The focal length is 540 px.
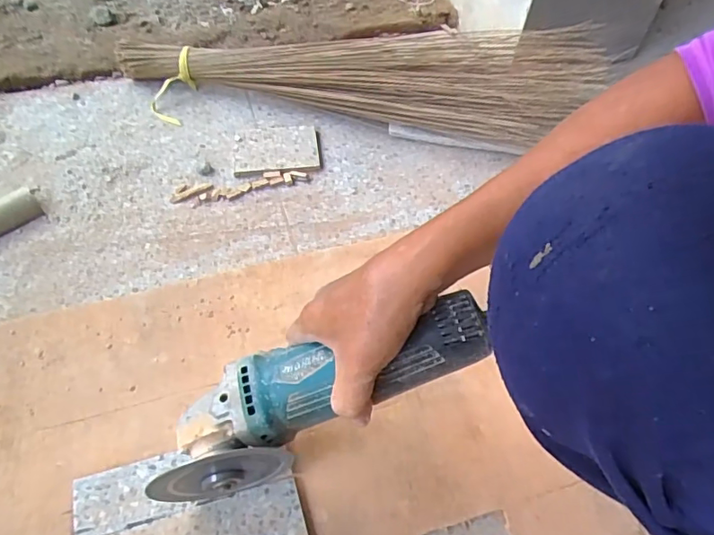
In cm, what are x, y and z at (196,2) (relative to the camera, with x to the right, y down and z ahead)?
(-26.4, -43.6, 87.8)

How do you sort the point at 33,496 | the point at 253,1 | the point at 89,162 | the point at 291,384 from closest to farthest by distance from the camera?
the point at 291,384 < the point at 33,496 < the point at 89,162 < the point at 253,1

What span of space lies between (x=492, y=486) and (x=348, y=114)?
487 mm

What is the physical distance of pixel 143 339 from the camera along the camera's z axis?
527mm

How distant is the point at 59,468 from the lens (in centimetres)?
45.6

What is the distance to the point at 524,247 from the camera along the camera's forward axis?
19.3 centimetres

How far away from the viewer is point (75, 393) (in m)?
0.494

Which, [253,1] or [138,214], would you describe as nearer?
[138,214]

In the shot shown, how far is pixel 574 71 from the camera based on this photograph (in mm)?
649

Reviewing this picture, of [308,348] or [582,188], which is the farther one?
[308,348]

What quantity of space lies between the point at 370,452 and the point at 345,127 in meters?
0.439

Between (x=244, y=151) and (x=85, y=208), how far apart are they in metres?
0.202

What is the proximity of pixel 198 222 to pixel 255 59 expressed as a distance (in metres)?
0.250

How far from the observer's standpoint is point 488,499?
45.7 centimetres

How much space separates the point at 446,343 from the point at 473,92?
39.6 cm

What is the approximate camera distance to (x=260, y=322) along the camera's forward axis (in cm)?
54.5

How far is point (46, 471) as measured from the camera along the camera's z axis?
454mm

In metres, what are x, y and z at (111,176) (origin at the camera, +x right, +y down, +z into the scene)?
(-0.305, -0.113, 0.665)

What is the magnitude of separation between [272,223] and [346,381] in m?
0.314

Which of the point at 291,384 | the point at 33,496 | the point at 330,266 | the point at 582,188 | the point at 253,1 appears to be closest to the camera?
the point at 582,188

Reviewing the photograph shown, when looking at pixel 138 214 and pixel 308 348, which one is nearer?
pixel 308 348

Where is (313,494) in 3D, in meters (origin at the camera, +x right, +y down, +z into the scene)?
(-0.036, 0.190, 0.449)

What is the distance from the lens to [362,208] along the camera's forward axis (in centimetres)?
65.0
